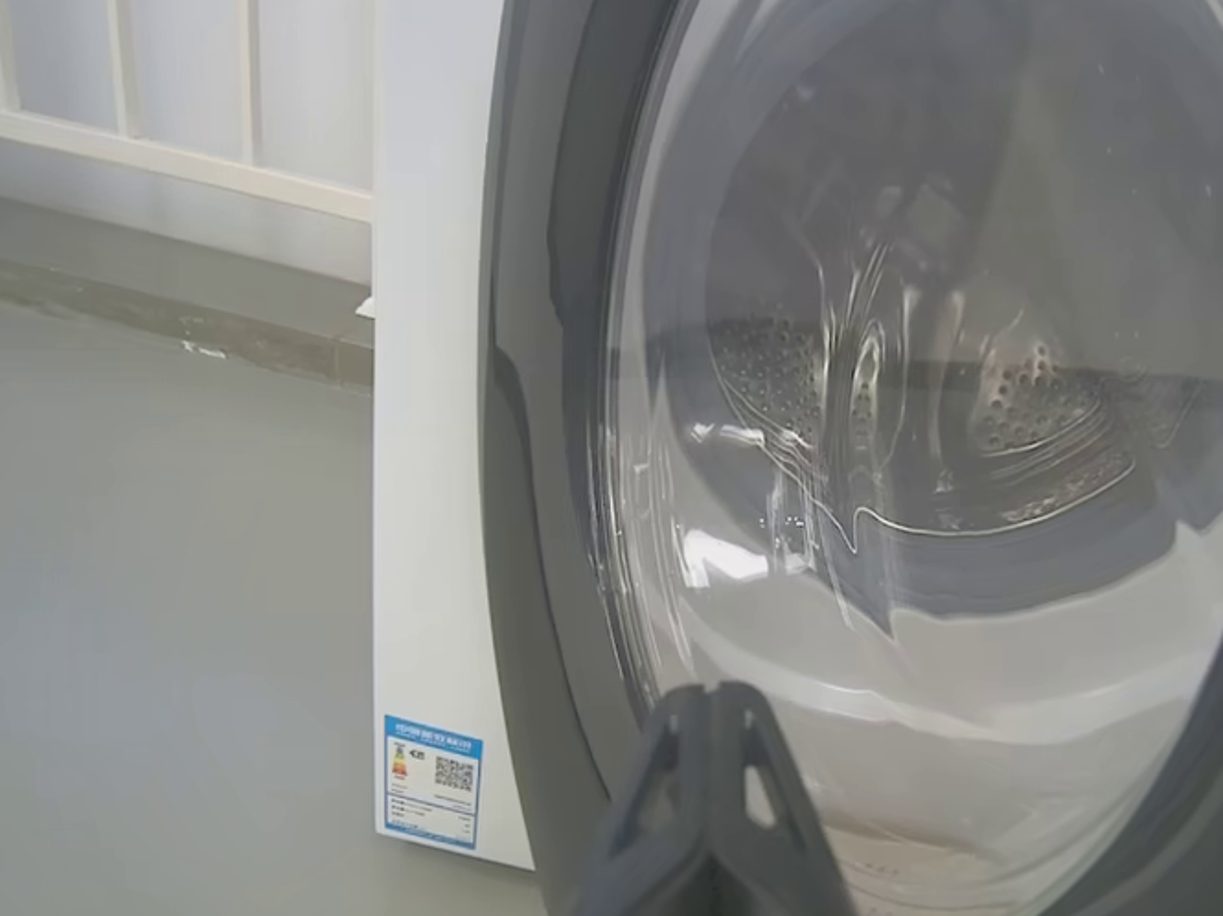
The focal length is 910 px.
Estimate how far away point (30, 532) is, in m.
0.82
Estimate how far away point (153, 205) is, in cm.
128.5
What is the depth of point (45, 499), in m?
0.87
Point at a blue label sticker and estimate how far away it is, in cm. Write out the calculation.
Location: (431, 767)
Edges: (382, 779), (478, 786)
Span in pixels = √((478 − 382)² + (786 − 779)²) = 96 px
Physical span ≈ 6.4 cm
Depth = focal length × physical span ÷ span in pixels = 910 × 6.4 ÷ 96 = 60.7 cm
